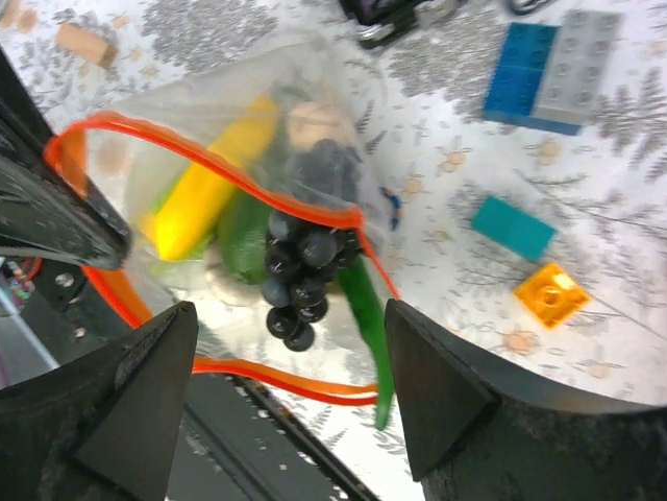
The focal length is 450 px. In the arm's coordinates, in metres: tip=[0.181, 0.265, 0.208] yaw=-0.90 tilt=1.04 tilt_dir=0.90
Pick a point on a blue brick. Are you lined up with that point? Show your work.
Blue brick: at (503, 223)
Where the gripper would land if lowered vertically: (390, 311)
Error right in the image ~ 0.079 m
Error up in the image ~ 0.058 m
Image right, in the arm's axes = (cos(yaw), sin(yaw)) = (cos(-0.90), sin(-0.90)) = (0.622, -0.783)
Image up, in the arm's axes = (-sin(yaw), cos(yaw)) = (0.783, 0.622)
Move = error right * image right + error up * image up = 0.079 * (0.622, -0.783) + 0.058 * (0.783, 0.622) = (0.095, -0.026) m
New position = tip + move = (0.181, 0.265) + (0.095, -0.026) = (0.276, 0.239) m
Distance to move = sqrt(0.095**2 + (-0.026)**2) = 0.098 m
Lined up (within 0.02 m)? 0.098 >= 0.02, so no
